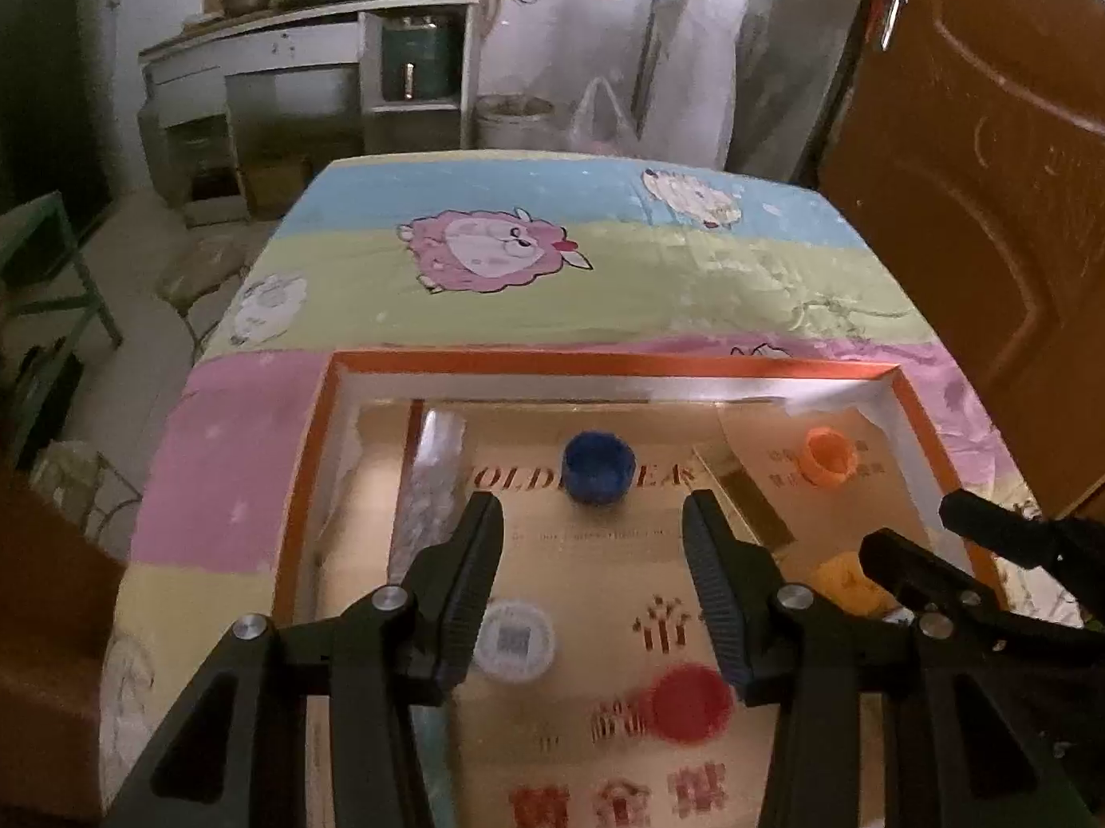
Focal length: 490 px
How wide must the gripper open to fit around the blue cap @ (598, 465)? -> 3.1cm
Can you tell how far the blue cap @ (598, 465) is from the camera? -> 19.8cm
